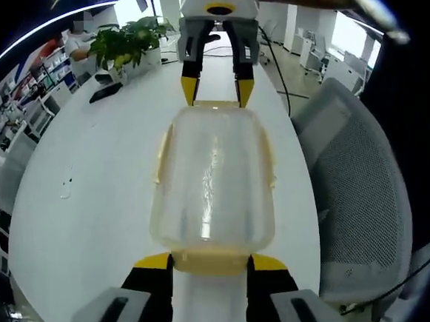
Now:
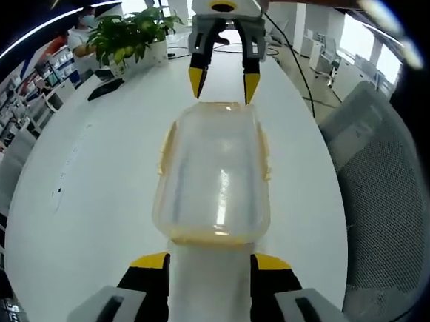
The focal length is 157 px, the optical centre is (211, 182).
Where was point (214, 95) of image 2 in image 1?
[203, 95]
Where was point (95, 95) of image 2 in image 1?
[94, 99]
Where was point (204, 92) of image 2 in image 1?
hidden
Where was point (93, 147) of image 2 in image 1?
[100, 144]
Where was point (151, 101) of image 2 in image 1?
[148, 104]
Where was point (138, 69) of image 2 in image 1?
[134, 74]
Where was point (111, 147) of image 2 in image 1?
[116, 143]
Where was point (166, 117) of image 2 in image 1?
[162, 117]
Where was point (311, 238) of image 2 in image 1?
[280, 207]
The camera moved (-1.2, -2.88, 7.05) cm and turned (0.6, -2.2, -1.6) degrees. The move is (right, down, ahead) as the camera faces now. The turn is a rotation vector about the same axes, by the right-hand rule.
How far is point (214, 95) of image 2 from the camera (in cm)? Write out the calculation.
In image 1: (203, 95)
Lens distortion: too large to triangulate
Depth ≈ 33.5 cm
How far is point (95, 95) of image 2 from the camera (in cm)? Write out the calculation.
In image 1: (94, 99)
Lens distortion: too large to triangulate
Depth ≈ 43.4 cm
